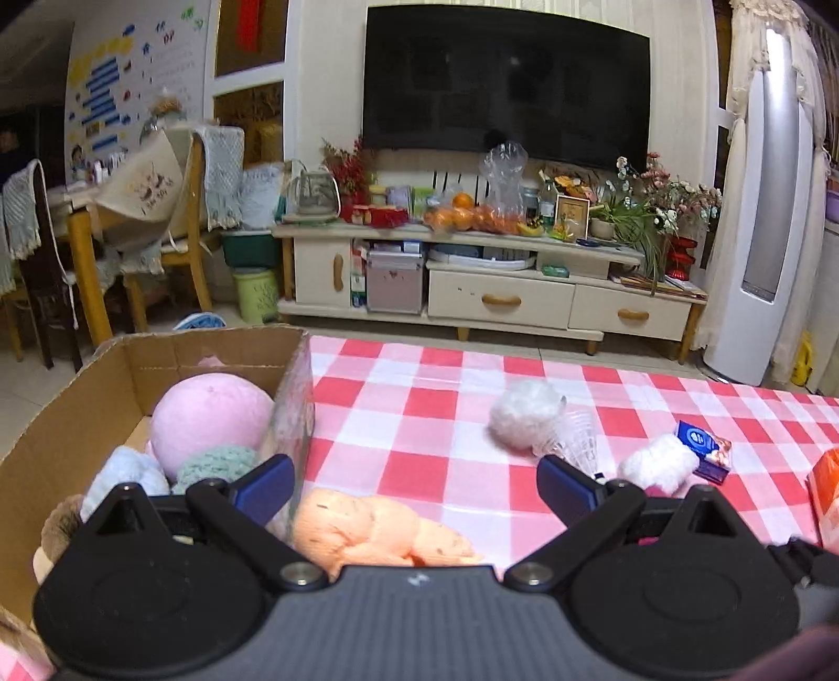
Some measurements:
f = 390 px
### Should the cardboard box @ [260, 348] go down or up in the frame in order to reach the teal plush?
Down

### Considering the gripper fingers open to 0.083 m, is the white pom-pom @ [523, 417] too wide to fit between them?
No

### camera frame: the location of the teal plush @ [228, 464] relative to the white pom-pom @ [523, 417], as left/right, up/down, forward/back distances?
Left 0.197 m, down 0.014 m, back 0.113 m

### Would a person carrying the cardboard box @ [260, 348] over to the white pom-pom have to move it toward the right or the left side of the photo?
Right

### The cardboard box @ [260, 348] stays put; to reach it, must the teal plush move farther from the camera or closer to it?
Farther

